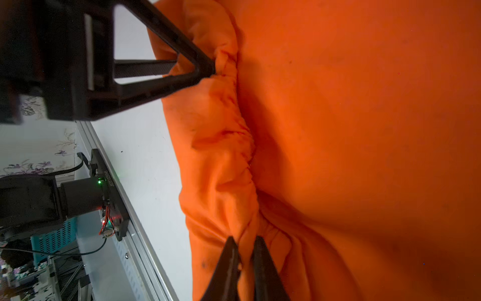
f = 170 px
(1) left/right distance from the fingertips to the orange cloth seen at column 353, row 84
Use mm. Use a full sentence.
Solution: The lateral shift required before the jaws line up with the orange cloth seen at column 353, row 84 is 55 millimeters to the right.
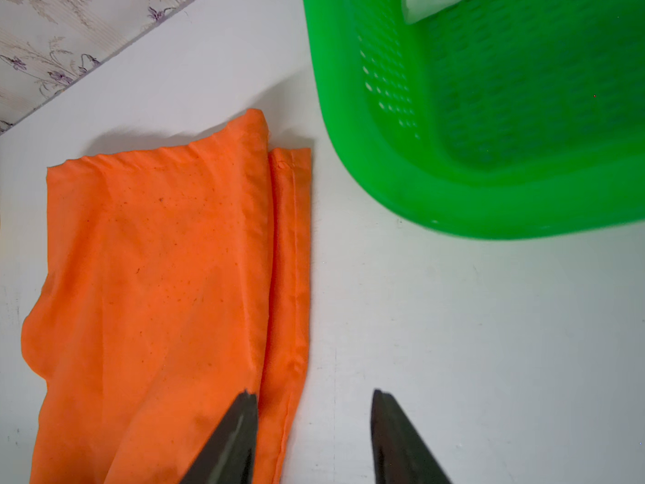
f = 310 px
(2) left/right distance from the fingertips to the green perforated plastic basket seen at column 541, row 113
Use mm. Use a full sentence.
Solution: The lateral shift required before the jaws line up with the green perforated plastic basket seen at column 541, row 113 is 130 millimeters to the right.
